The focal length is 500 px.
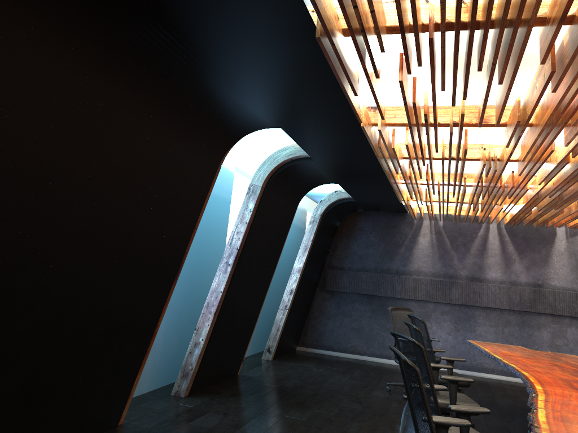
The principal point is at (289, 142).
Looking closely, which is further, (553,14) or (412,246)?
(412,246)

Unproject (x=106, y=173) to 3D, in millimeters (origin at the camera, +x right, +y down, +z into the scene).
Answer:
(-1353, 235, 3678)

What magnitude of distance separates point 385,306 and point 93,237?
7931 millimetres

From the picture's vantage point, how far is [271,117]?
15.8 feet

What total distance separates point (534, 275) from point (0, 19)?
1003cm

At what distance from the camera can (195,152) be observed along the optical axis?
472cm

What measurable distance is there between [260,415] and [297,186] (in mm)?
3109

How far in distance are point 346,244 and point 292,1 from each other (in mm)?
8786

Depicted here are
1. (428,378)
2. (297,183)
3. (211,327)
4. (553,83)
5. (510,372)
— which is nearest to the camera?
(553,83)

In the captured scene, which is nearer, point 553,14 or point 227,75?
point 553,14

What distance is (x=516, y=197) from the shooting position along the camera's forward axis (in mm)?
6959

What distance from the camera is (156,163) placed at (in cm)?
420

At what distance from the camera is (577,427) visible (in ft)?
10.4

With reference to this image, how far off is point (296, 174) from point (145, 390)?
11.0 feet

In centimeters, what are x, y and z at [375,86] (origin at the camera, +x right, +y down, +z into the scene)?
(62, -40, 357)

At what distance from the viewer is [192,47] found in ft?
11.2

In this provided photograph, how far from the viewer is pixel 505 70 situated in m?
2.99

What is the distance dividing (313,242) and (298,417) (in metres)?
4.07

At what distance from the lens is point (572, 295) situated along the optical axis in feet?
30.8

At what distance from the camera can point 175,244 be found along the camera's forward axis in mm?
4843

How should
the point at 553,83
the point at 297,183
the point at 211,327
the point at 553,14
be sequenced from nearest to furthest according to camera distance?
the point at 553,14
the point at 553,83
the point at 211,327
the point at 297,183

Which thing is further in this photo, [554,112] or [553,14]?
[554,112]

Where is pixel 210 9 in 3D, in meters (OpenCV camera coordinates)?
(-0.46, -0.78, 2.91)
